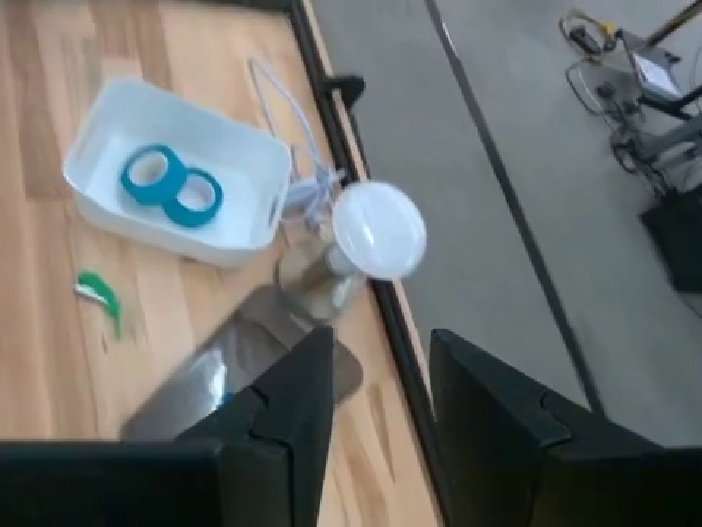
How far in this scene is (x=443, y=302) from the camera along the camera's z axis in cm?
182.7

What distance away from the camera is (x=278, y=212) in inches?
19.31

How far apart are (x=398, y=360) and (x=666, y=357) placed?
2.311m

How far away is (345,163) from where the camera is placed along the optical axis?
2.092ft

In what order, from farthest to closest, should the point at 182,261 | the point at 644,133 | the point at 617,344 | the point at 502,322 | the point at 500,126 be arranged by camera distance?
the point at 644,133 > the point at 500,126 > the point at 617,344 > the point at 502,322 > the point at 182,261

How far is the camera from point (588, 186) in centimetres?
259.5

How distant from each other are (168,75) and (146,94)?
130mm

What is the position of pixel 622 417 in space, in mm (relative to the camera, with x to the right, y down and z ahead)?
(1151, 656, 2026)

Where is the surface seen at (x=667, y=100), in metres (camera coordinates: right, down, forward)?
(2.019, -1.041, 3.058)

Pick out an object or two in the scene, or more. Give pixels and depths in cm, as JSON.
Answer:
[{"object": "white lamp-like disc", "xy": [376, 232], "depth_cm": 41.9}]

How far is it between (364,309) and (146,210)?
0.899ft

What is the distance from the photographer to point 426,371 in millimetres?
577

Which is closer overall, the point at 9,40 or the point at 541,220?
the point at 9,40

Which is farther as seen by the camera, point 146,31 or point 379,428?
point 146,31

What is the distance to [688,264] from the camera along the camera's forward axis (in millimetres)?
2561

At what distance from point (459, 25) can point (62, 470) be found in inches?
117.52

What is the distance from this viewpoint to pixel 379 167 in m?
1.950

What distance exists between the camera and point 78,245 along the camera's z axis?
1.518ft
